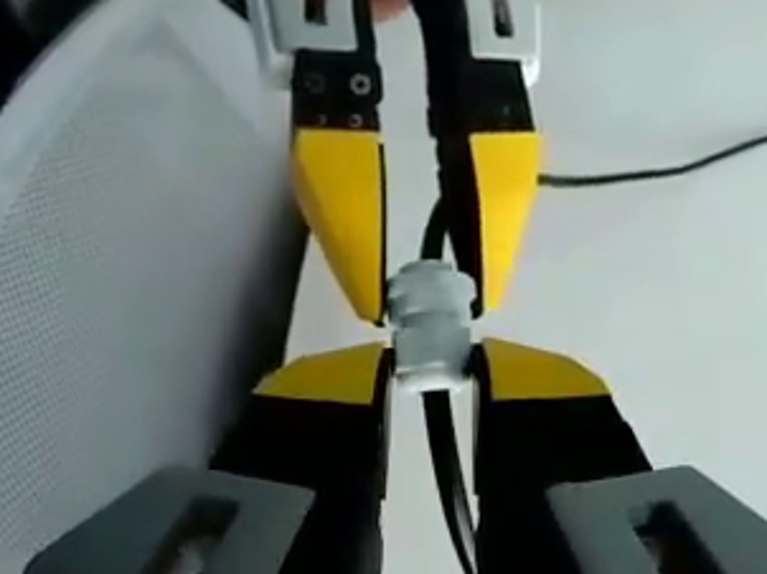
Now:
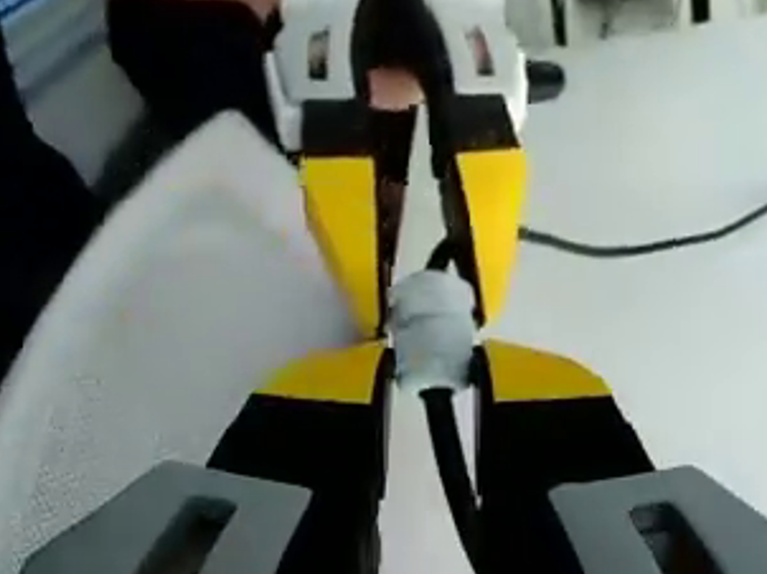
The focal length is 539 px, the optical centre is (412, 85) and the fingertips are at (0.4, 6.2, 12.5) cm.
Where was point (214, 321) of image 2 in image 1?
[146, 181]
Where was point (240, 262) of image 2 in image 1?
[179, 114]
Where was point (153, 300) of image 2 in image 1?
[84, 152]
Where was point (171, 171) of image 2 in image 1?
[113, 9]
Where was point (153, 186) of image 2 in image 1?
[91, 26]
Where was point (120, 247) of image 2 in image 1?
[51, 97]
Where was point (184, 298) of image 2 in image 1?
[115, 154]
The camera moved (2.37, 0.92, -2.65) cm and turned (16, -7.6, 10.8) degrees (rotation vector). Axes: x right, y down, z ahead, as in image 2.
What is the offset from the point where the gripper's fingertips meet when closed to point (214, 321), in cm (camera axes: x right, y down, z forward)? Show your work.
In image 1: (146, 181)
Lens distortion: too large to triangulate
Depth by eye ≈ 30.3 cm
Right of the camera ≈ -12.6 cm
Down from the camera ≈ 15.0 cm
Offset = (right, down, depth) - fingertips = (-12.6, 15.0, 30.3) - (0.4, 6.2, 12.5) = (-13.0, 8.8, 17.8) cm
Would the fingertips close on that exact spot? no
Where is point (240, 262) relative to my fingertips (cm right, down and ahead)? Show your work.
In image 1: (179, 114)
Lens distortion: too large to triangulate
Depth by eye ≈ 34.3 cm
Right of the camera ≈ -11.9 cm
Down from the camera ≈ 12.2 cm
Offset = (right, down, depth) - fingertips = (-11.9, 12.2, 34.3) - (0.4, 6.2, 12.5) = (-12.3, 6.0, 21.8) cm
Would the fingertips close on that exact spot? no
